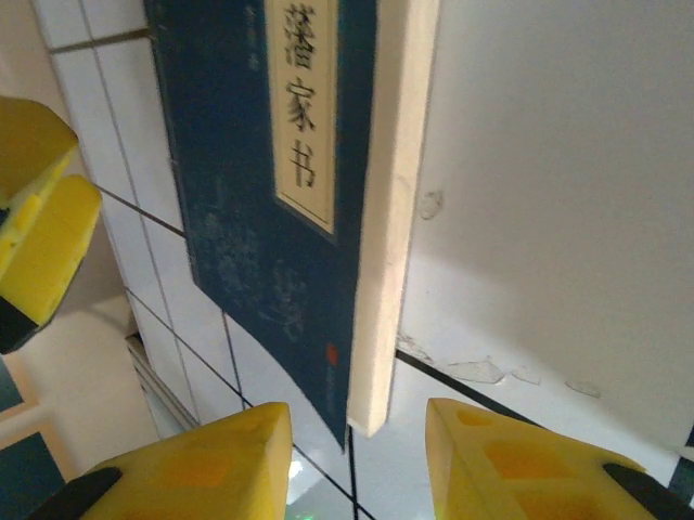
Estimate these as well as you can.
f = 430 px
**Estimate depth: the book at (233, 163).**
about 15.2 cm

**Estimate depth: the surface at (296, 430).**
about 21.9 cm

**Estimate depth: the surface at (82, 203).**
about 18.2 cm

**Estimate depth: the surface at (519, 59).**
about 7.9 cm

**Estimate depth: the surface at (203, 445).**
about 7.1 cm

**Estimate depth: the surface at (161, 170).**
about 23.2 cm

